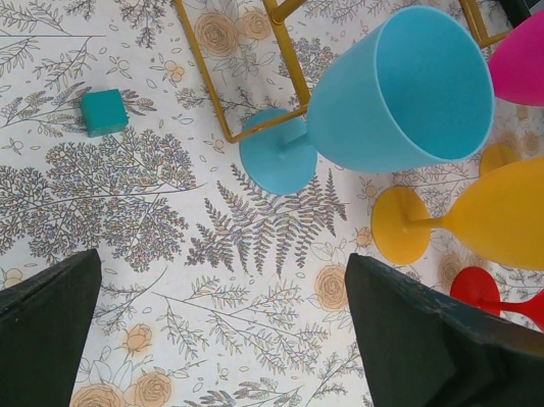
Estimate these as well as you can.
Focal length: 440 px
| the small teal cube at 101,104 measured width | 2.8 centimetres |
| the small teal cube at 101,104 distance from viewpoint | 29.6 centimetres |
